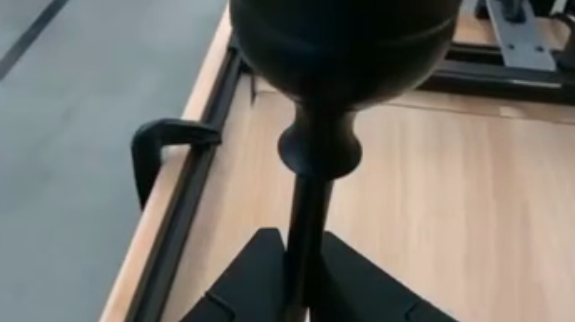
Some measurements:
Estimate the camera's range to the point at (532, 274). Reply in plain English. Measured from the camera, the point at (532, 274) is 24.7 centimetres away.
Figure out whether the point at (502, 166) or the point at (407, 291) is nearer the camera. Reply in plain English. Of the point at (407, 291) and the point at (502, 166), the one in front from the camera's view is the point at (407, 291).
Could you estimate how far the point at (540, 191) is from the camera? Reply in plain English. In this image, the depth of the point at (540, 191) is roughly 28.5 centimetres.
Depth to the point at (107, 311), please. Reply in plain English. Relative to the camera, the point at (107, 311) sits at a depth of 36.9 centimetres.
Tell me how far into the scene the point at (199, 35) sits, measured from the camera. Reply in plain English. The point at (199, 35) lies at roughly 219.0 centimetres from the camera.
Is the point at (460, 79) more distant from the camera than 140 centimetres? Nope.
